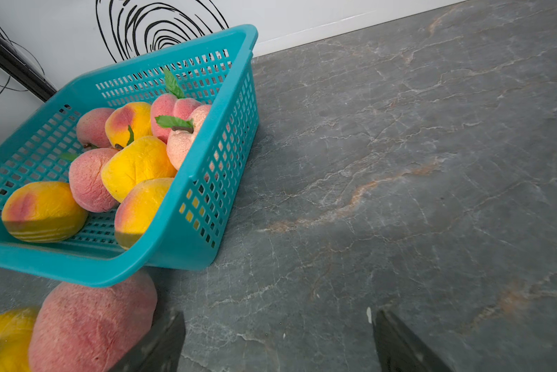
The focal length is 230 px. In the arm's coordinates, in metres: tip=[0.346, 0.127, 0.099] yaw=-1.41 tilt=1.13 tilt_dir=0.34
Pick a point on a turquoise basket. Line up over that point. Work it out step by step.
Turquoise basket: pixel (208, 63)
Spot straight below the gripper: (329, 318)
Offset right in the picture ≈ -0.114 m
Offset up in the picture ≈ 0.261 m
Picture right, in the arm's axes = (cos(yaw), sin(yaw)) = (cos(-1.41), sin(-1.41)) = (0.160, -0.987)
Picture up, in the arm's axes = (-sin(yaw), cos(yaw)) = (0.987, 0.160)
Move = offset right * picture right + offset up * picture up = -0.114 * (0.160, -0.987) + 0.261 * (0.987, 0.160) = (0.239, 0.154) m
Target = tip + move = (0.346, 0.127) + (0.239, 0.154) = (0.585, 0.281) m
Length of the move = sqrt(0.239^2 + 0.154^2) = 0.284 m
Lined up before moving (within 0.02 m)? 0.284 >= 0.02, so no
